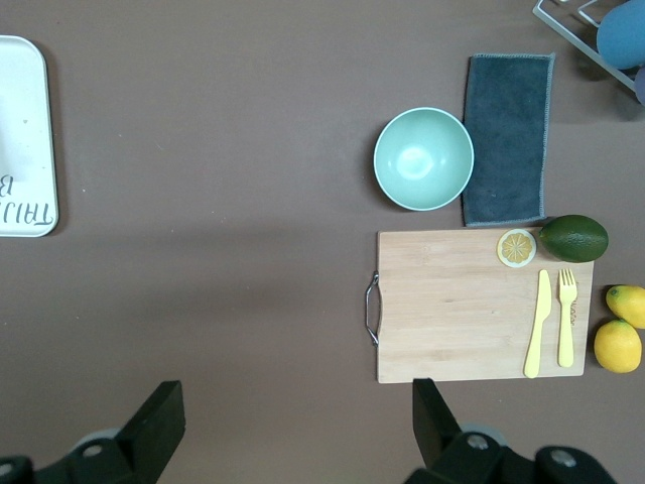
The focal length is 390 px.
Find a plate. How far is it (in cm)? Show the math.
Pixel: (27, 175)
Edges: (29, 41), (29, 236)
Apparent size = 236 - 41 = 195 px
Physical size ≈ 26.3 cm
Depth = focal length * physical size / apparent size = 390 * 26.3 / 195 = 52.6 cm
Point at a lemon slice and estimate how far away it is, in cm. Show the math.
Pixel: (516, 246)
Edges: (502, 262), (530, 234)
Apparent size = sqrt((530 - 502)^2 + (262 - 234)^2) = 40 px
Physical size ≈ 5.8 cm
Depth = focal length * physical size / apparent size = 390 * 5.8 / 40 = 56.5 cm
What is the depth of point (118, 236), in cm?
56.2
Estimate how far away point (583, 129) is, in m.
0.562
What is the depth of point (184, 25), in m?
0.522
